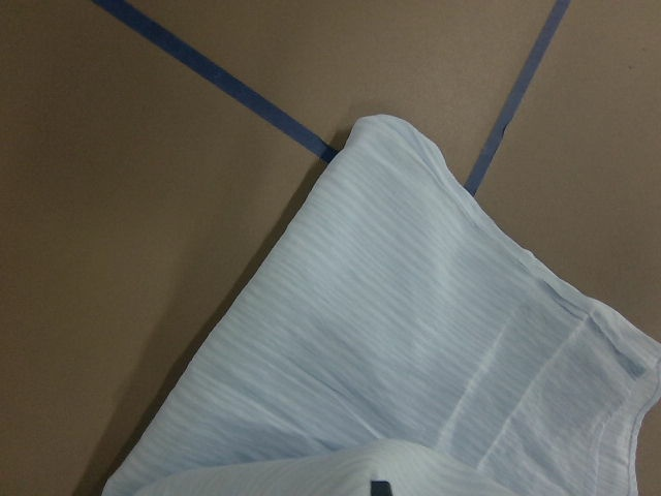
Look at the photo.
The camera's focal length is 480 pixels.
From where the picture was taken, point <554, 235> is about 32.9 centimeters away.
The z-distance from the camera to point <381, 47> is 28.5 centimeters.
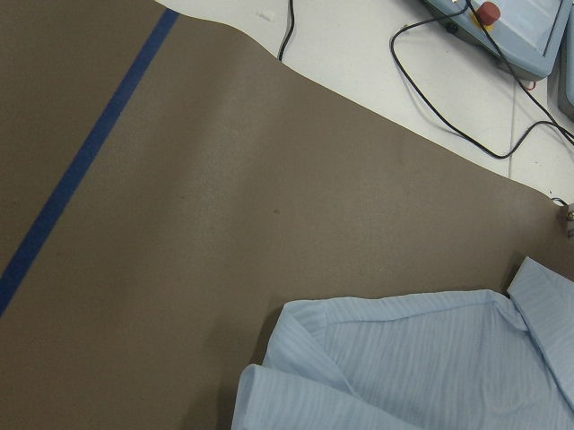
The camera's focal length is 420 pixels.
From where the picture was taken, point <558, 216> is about 36.8 centimeters away.
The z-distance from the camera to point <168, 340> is 22.8 centimeters.
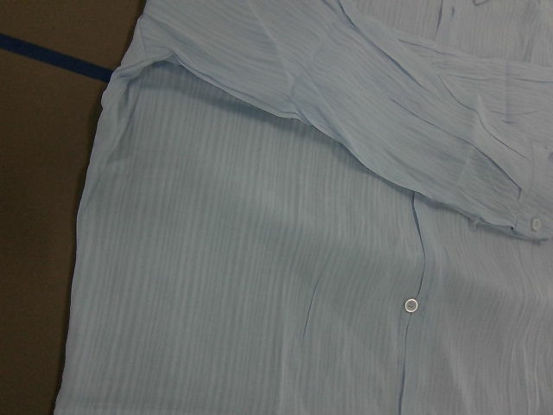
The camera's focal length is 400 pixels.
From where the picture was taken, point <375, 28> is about 36.6 centimeters away.
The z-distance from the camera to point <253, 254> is 29.6 centimeters.
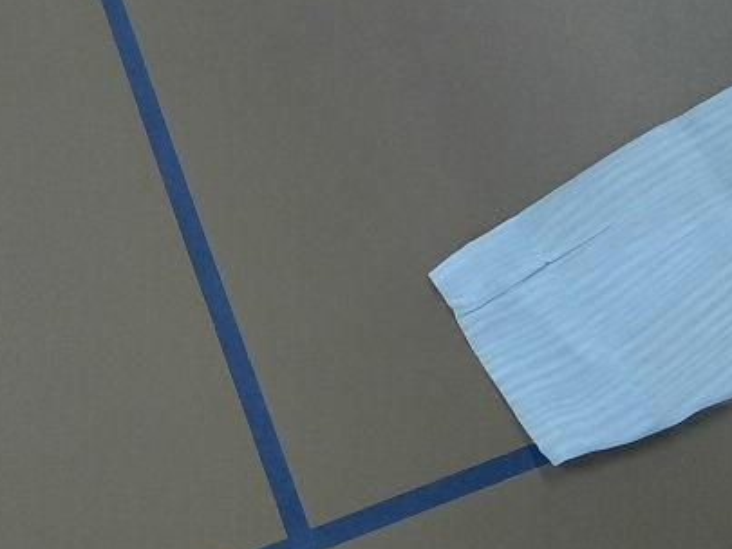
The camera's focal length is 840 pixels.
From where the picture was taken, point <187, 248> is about 38.0 centimeters away.
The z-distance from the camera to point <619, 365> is 36.3 centimeters.
